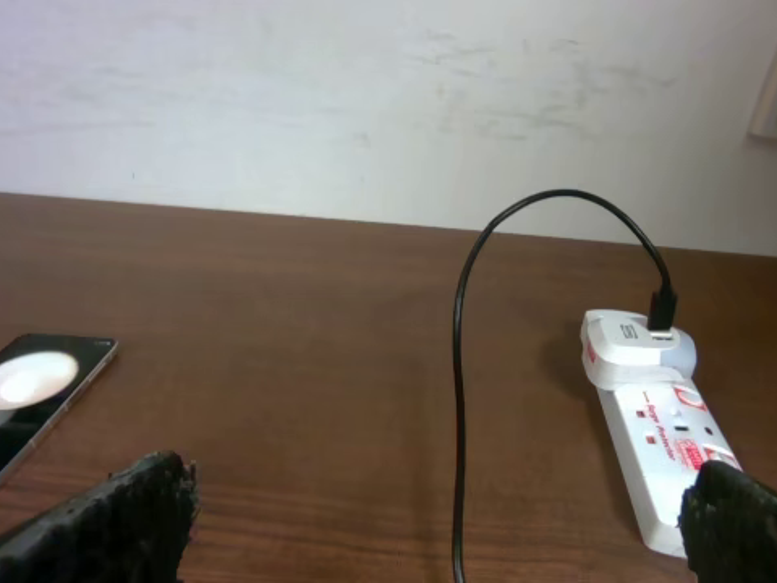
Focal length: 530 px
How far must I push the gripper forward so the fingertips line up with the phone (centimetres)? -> approx. 18.7 cm
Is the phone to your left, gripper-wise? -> yep
